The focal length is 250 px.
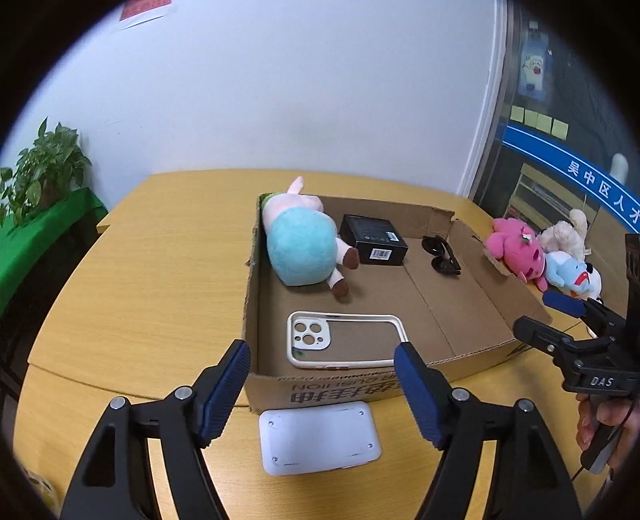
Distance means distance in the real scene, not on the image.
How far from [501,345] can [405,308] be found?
0.524 ft

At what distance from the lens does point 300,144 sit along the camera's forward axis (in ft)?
2.513

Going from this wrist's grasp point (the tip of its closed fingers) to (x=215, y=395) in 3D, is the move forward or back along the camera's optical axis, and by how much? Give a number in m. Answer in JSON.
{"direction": "back", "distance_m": 0.057}

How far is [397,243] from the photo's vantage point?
0.408m

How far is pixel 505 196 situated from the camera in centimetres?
80.4

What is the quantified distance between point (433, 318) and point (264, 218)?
296mm

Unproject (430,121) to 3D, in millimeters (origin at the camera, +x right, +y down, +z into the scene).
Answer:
(419, -584, 746)

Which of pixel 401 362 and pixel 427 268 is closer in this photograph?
pixel 401 362

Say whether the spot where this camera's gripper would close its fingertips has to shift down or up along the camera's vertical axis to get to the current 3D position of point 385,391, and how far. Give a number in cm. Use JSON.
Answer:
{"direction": "down", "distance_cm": 7.8}

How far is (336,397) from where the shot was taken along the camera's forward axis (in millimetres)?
195

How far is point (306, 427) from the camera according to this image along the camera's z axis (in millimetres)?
188

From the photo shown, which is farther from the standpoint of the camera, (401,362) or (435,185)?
(435,185)

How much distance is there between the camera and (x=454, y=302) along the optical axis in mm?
375

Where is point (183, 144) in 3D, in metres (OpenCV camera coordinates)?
(-0.481, -0.455, 0.677)

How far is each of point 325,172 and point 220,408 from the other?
0.879m

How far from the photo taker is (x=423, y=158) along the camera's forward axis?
85.1 centimetres

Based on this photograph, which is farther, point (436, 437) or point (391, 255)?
point (391, 255)

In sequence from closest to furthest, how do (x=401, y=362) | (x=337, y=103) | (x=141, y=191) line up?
(x=401, y=362), (x=141, y=191), (x=337, y=103)

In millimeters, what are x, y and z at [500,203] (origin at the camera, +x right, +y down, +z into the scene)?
(789, -310, 843)

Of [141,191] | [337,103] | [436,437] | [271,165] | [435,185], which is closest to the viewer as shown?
[436,437]

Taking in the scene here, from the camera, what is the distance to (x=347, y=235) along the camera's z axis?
43.3 centimetres

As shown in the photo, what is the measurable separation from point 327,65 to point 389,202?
55.5cm

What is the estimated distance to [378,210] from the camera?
1.548 ft

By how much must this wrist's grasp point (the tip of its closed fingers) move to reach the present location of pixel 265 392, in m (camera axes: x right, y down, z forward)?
(-0.042, 0.055, 0.039)

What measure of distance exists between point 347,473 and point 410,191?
878 millimetres

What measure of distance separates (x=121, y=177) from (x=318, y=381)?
1.044 meters

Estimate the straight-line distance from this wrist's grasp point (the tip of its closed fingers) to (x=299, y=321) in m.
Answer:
0.171
